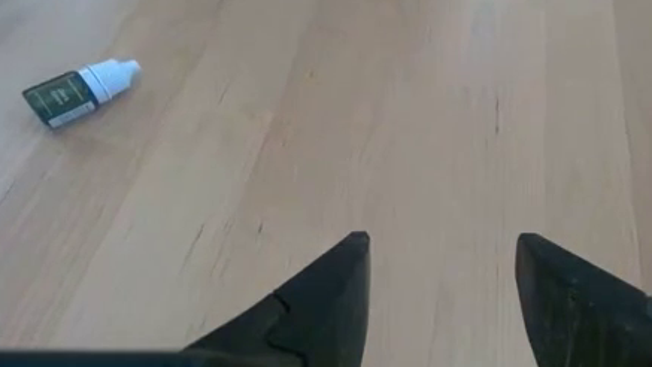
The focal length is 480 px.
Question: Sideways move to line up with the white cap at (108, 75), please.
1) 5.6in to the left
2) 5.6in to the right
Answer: 1

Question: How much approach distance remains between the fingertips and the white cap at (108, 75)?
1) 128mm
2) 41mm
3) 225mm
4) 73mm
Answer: 1

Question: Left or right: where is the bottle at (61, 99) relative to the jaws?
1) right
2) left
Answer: 2

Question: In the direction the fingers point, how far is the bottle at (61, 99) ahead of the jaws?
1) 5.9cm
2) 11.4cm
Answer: 2

